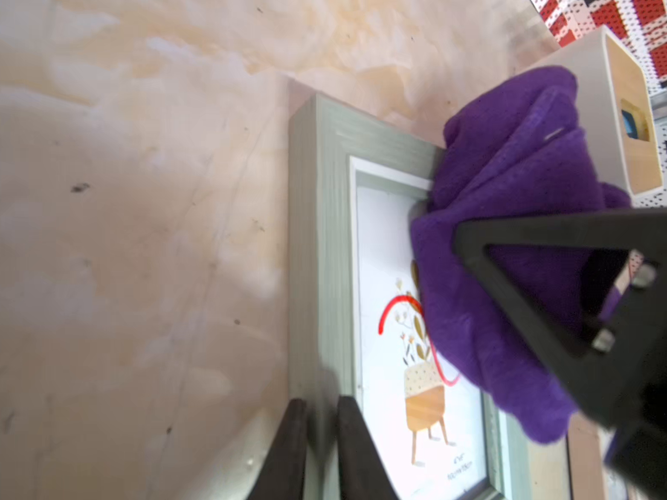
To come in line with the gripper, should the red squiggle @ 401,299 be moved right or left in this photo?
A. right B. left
B.
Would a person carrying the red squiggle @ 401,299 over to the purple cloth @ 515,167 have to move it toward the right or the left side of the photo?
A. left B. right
B.
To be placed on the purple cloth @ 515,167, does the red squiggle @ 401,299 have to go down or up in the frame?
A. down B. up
B.
